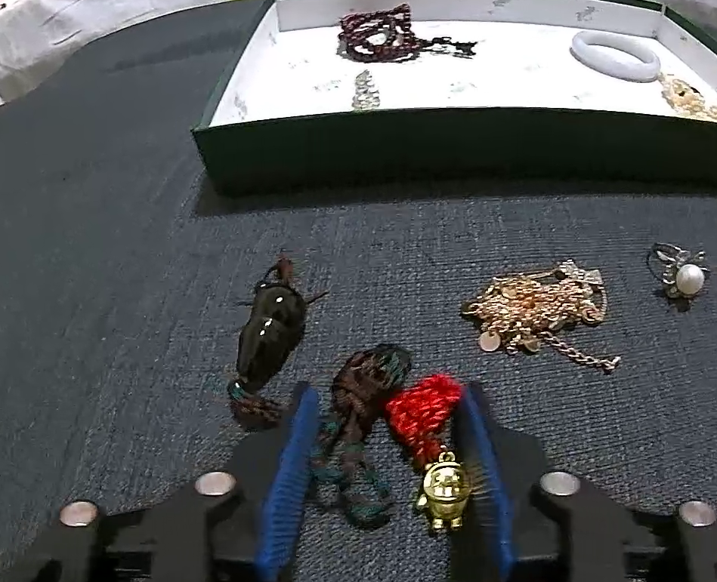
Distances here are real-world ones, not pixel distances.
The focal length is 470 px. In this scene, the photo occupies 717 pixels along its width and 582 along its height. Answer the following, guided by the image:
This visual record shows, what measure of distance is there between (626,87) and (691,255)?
0.149m

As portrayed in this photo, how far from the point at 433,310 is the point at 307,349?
0.042 meters

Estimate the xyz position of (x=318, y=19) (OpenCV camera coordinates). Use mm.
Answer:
(-33, -204, 308)

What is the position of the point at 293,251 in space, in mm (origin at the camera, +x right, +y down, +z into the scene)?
(-24, -14, 169)

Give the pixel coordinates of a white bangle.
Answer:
(616, 54)

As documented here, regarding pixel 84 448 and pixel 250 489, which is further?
pixel 84 448

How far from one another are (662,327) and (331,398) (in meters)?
0.113

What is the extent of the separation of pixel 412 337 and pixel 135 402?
9.1 cm

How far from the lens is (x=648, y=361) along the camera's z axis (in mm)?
128

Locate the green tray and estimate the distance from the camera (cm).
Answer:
(504, 156), 17.4 cm

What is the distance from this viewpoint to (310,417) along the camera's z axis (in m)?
0.105

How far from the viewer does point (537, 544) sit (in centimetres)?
6.3

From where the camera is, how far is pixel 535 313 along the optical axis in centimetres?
13.8

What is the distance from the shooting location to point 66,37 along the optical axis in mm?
491

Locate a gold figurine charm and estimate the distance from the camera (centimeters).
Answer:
[445, 488], 10.8 centimeters

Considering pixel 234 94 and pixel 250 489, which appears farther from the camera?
pixel 234 94

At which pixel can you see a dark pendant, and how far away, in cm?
[269,334], 13.6 cm

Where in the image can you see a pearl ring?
[684, 273]

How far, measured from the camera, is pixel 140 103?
0.879 ft

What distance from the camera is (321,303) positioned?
0.154 meters

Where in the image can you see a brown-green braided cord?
[363, 389]

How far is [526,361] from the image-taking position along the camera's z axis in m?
0.134
